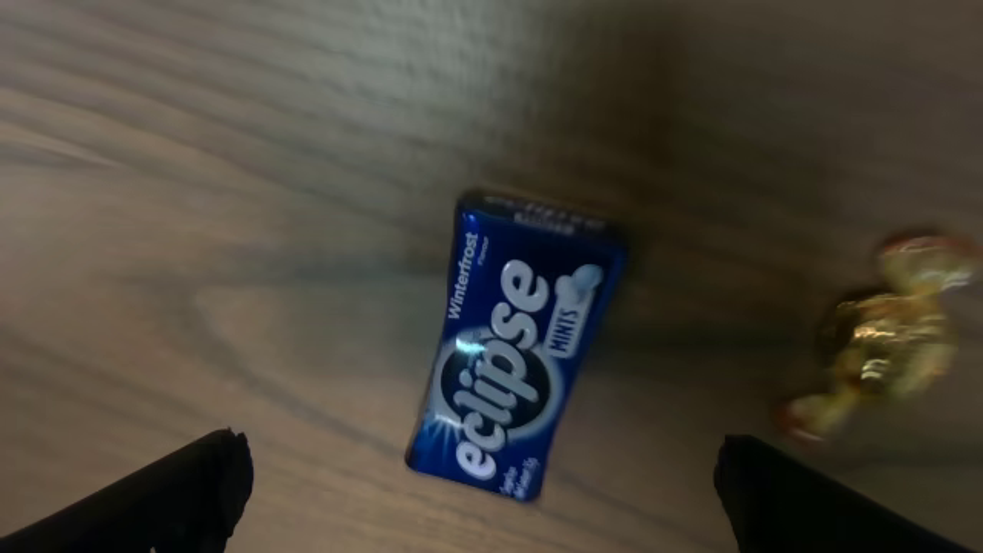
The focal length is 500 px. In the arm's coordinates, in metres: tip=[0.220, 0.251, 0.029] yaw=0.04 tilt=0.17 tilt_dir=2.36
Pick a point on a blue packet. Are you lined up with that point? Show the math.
Blue packet: at (538, 255)
Where the gripper would land: (507, 355)
Error right in the image ≈ 0.007 m
Error up in the image ≈ 0.027 m
Image right, in the arm's axes = (cos(yaw), sin(yaw)) = (cos(0.04), sin(0.04)) = (0.999, 0.040)
Image up, in the arm's axes = (-sin(yaw), cos(yaw)) = (-0.040, 0.999)
Move = error right × image right + error up × image up = 0.007 × (0.999, 0.040) + 0.027 × (-0.040, 0.999) = (0.006, 0.027) m
New position = tip + move = (0.220, 0.251) + (0.006, 0.027) = (0.226, 0.278) m
Distance to move = √(0.006² + 0.027²) = 0.028 m
Lined up (within 0.02 m)? 0.028 ≥ 0.02, so no
